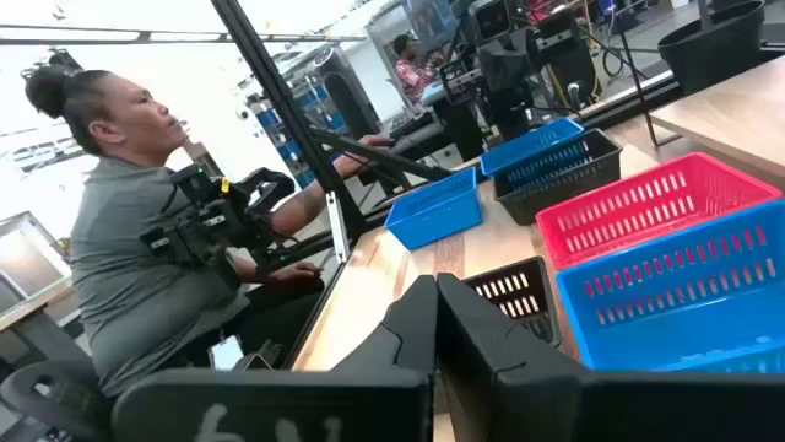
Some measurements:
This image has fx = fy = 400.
Q1. Measured only along the gripper's pointing direction, how far away from the fingertips is the red basket at x=693, y=189 in cm?
A1. 24.9 cm

Q2. Tell me if the black basket at x=513, y=286 is further right than the fingers.
A2. yep

Q3. How much approach distance remains between the fingertips and the black basket at x=513, y=286 in cm?
A3. 22.1 cm

Q4. Should the end effector go left or right so it's aligned with the red basket at x=693, y=189?
A4. right

